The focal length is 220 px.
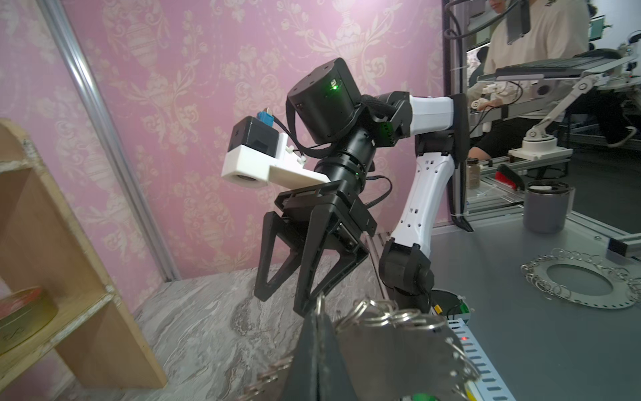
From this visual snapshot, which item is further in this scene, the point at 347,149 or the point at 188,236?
the point at 188,236

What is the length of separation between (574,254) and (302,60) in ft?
2.57

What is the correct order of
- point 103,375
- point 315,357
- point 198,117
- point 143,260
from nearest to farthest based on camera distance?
point 315,357
point 103,375
point 198,117
point 143,260

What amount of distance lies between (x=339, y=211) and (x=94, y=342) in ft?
1.76

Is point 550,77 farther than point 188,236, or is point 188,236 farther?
point 188,236

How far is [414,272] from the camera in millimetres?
379

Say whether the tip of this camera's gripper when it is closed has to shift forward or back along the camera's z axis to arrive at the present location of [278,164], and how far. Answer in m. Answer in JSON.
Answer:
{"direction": "forward", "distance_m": 0.088}

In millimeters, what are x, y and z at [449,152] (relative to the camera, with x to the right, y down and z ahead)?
(251, -79, 426)

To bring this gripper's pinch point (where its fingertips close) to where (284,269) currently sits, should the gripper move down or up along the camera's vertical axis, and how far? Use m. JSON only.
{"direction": "down", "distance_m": 0.020}

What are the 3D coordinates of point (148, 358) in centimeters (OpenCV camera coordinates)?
(-31.1, 27.7, 41.2)

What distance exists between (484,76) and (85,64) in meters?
1.05

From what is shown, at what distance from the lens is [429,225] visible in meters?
0.41

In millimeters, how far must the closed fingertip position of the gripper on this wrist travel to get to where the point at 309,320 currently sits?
10

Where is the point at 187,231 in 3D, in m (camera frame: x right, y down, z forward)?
(-0.456, 0.114, 0.790)

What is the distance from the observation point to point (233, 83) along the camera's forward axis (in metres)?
0.64

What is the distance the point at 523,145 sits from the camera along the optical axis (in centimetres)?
104.0

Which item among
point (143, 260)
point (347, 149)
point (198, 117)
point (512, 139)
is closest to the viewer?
point (347, 149)

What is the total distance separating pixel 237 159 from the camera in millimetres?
163

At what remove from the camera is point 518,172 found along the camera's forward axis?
3.209ft

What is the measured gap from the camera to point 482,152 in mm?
1188

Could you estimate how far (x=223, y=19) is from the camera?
0.59 meters

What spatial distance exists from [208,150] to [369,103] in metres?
0.60

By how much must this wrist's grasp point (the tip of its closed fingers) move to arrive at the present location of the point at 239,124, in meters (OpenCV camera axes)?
(-0.060, -0.104, 0.082)

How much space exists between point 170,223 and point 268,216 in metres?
0.72

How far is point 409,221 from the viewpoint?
0.42 m

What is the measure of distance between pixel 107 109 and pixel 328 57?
0.67 meters

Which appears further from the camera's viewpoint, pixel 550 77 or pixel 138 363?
pixel 550 77
